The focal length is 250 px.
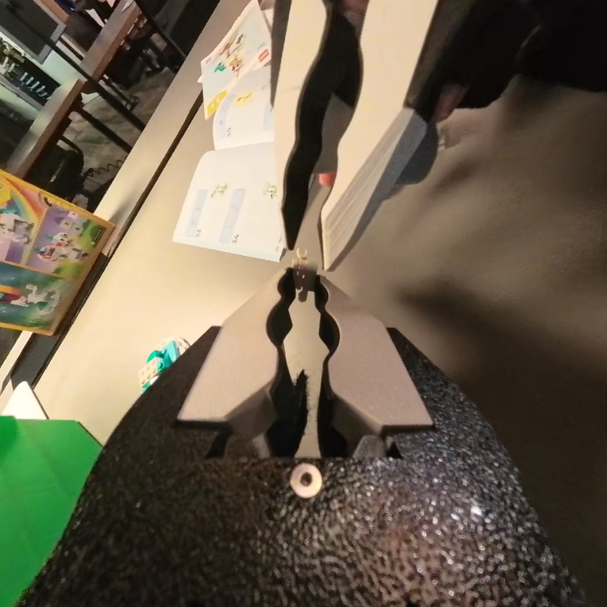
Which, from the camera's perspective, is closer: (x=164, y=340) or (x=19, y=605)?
(x=19, y=605)

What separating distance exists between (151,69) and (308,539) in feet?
16.087

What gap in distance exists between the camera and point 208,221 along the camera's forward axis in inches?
10.80

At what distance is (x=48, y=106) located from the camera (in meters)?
1.825

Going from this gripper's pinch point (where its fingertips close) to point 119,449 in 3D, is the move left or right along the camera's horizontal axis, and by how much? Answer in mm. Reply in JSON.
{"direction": "left", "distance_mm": 42}

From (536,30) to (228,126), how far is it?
0.274 meters

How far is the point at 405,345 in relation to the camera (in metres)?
0.088

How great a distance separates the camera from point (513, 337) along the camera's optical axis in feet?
0.402

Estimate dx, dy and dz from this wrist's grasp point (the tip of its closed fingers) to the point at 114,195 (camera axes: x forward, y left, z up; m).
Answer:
(0.303, 0.339, 0.177)

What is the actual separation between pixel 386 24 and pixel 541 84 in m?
0.145

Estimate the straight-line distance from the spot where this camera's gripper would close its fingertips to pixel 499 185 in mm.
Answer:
125

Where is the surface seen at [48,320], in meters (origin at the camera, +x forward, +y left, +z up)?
(0.377, 0.378, -0.025)

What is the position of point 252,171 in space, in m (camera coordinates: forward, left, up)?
(0.253, 0.050, 0.131)

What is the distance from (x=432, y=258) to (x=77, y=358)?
0.421 metres

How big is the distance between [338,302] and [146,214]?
37.4cm

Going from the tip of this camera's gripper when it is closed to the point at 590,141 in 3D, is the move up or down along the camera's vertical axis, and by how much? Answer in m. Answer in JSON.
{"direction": "up", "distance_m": 0.069}

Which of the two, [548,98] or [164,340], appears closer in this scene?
[548,98]

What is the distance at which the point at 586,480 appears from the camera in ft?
0.322

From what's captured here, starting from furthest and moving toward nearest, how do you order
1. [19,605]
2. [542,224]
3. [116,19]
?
[116,19], [542,224], [19,605]

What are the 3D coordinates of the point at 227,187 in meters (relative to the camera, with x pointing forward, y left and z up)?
(0.268, 0.080, 0.123)

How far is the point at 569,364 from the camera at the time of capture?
0.362 feet

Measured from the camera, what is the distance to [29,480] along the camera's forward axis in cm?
16.9

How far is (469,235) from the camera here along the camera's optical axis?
5.77 inches

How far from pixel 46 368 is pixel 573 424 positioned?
1.795ft

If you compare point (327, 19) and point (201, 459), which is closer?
point (201, 459)

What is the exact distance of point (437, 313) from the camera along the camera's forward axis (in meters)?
0.142

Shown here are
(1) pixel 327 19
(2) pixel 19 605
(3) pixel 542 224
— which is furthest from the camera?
(3) pixel 542 224
